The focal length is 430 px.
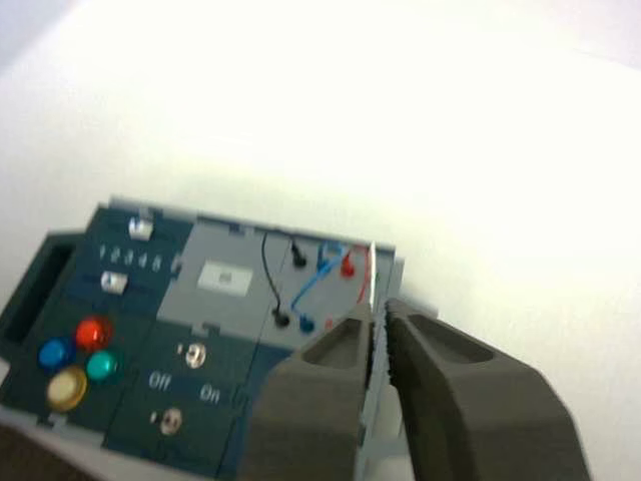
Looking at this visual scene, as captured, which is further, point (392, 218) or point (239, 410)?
point (392, 218)

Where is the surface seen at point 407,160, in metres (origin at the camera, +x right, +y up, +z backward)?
(0.113, 0.103, -0.541)

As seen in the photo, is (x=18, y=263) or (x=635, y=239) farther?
(x=18, y=263)

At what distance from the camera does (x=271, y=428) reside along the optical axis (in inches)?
2.77

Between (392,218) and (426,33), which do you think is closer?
(392,218)

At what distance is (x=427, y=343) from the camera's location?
0.099 metres

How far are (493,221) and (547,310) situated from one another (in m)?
0.116

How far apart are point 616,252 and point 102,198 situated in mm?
630

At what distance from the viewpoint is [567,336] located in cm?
41.9

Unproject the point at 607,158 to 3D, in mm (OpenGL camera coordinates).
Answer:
(362, 103, -506)

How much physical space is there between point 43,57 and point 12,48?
1.75 inches

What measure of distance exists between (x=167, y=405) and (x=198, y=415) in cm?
2.8

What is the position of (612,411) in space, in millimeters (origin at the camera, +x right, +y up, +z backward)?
(279, -164, -383)

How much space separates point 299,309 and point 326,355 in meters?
0.288

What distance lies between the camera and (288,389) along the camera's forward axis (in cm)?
7.7

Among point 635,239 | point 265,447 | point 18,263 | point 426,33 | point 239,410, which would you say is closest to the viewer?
point 265,447

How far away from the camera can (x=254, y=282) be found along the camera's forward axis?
1.300ft

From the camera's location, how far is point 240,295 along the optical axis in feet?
1.288

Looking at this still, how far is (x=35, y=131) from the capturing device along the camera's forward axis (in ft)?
2.118

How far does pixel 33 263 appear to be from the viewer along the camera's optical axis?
0.439 m

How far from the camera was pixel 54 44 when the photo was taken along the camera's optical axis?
728 mm

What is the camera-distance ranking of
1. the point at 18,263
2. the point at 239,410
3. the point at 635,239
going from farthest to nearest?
the point at 18,263 > the point at 635,239 > the point at 239,410

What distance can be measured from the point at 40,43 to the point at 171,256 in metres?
0.562
